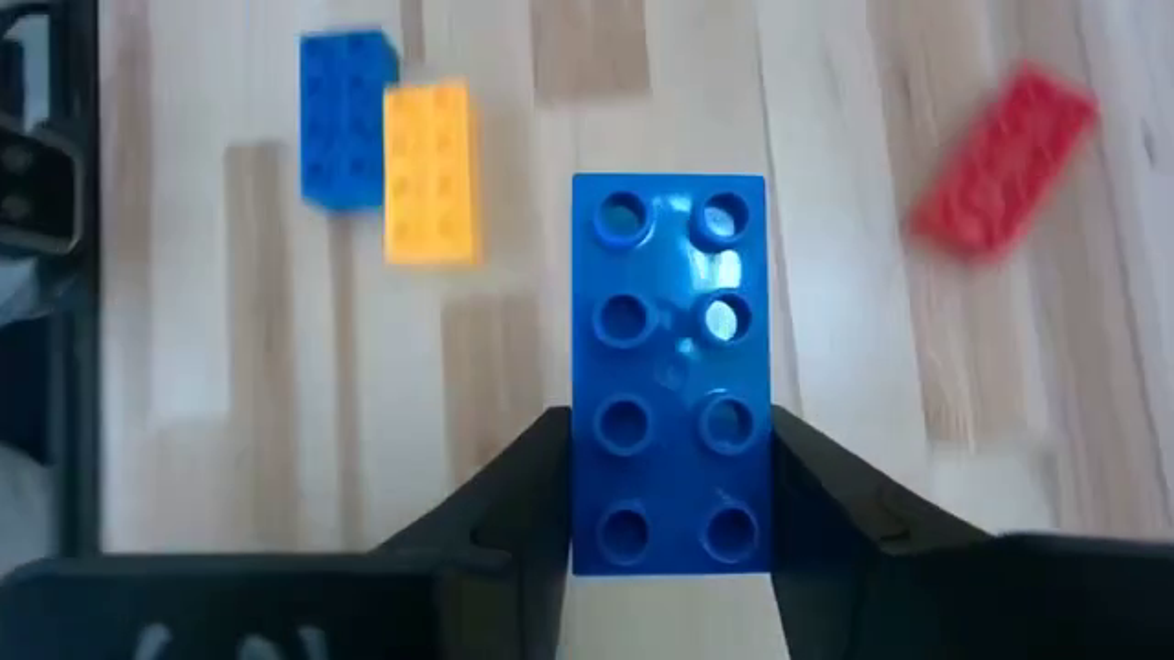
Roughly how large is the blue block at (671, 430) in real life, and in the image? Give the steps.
Real size ≈ 6.1 cm
Endpoints: (671, 175), (671, 572)
Size in the image = 572 − 175 = 397 px
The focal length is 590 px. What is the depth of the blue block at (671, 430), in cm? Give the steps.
Depth = focal length × real size / size in the image = 590 × 6.1 / 397 = 9.1 cm
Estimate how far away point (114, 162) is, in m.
0.243
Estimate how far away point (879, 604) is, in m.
0.060
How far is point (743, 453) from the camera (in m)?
0.089
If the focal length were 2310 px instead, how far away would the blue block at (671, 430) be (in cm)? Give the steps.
Depth = focal length × real size / size in the image = 2310 × 6.1 / 397 = 35.5 cm
